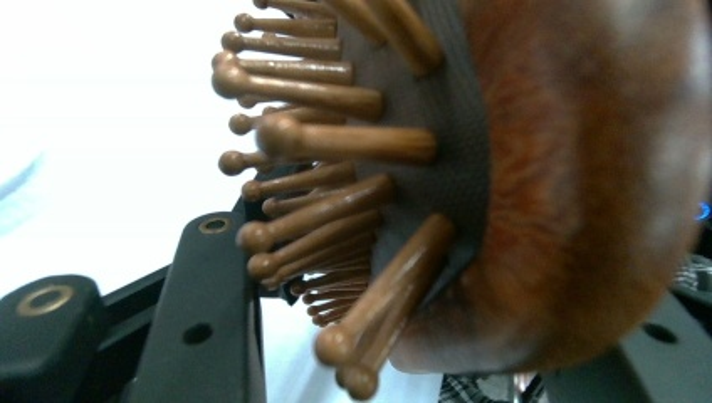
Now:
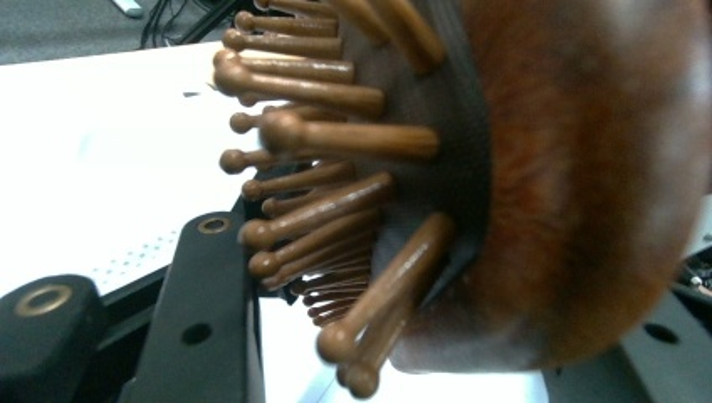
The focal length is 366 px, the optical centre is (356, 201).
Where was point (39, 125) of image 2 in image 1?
out of view
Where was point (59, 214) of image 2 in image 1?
out of view
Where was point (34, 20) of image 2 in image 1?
out of view
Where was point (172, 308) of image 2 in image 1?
on the gripper
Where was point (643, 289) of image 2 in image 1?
on the gripper
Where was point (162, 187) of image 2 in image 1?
out of view
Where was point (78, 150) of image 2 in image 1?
out of view
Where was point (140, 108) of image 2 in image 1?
out of view
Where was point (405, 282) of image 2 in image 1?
moved
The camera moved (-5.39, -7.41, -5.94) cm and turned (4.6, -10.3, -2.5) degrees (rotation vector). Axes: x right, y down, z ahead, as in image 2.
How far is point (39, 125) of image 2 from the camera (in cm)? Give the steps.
Match in image 1: out of view, so can't triangulate
Depth ≈ 29.4 cm
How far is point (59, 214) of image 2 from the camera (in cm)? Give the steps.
Match in image 1: out of view, so can't triangulate
Depth ≈ 26.0 cm
